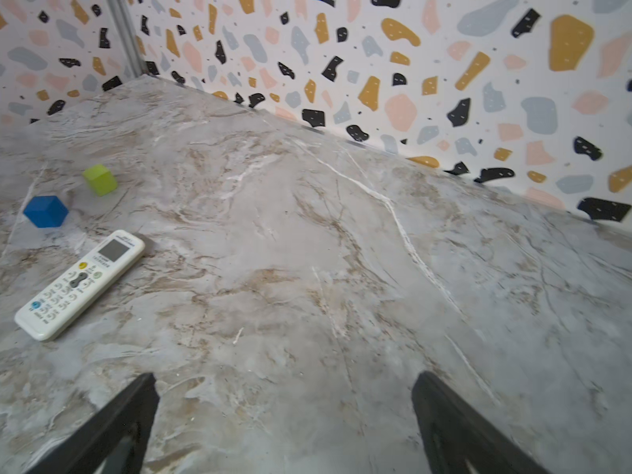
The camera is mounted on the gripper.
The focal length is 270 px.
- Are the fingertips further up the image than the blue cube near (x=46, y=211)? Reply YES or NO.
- NO
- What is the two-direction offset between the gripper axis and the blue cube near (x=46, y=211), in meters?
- left by 0.316 m, down by 0.047 m
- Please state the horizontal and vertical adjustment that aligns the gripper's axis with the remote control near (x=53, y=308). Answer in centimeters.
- left by 23.8 cm, down by 10.1 cm
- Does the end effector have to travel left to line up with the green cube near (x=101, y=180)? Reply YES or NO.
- YES
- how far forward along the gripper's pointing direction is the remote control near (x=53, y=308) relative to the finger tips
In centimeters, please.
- about 15.5 cm
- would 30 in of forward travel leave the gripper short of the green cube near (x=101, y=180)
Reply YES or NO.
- NO
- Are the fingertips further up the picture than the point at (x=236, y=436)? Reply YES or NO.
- YES
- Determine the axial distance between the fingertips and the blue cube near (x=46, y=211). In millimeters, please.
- about 271 mm
